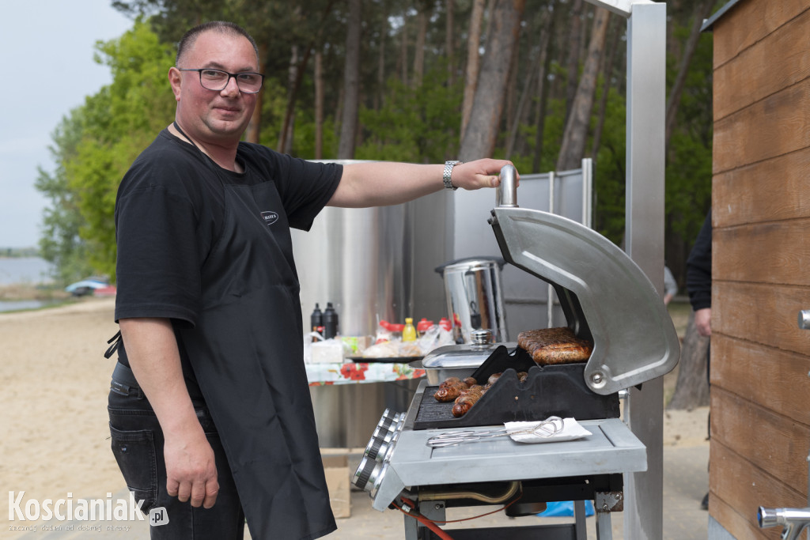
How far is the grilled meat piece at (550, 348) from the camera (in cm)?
188.4
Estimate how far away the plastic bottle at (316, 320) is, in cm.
512.9
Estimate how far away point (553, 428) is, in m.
1.64
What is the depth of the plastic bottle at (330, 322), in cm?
507.4
